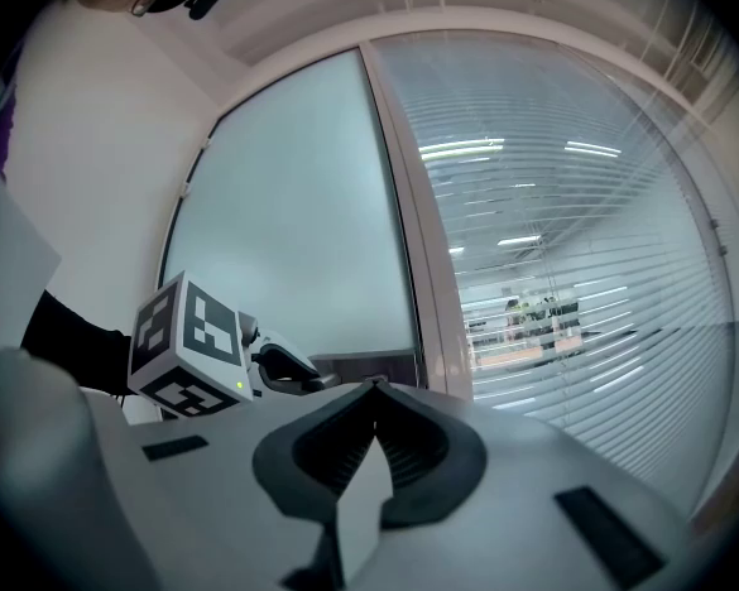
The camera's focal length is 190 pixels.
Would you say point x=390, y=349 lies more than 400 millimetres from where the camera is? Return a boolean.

false

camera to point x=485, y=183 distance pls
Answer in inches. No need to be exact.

10 inches

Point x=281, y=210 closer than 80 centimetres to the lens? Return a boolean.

true

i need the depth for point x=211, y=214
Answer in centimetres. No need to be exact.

47 centimetres

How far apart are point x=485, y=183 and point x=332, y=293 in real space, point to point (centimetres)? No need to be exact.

32 centimetres

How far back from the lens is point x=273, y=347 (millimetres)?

207 millimetres

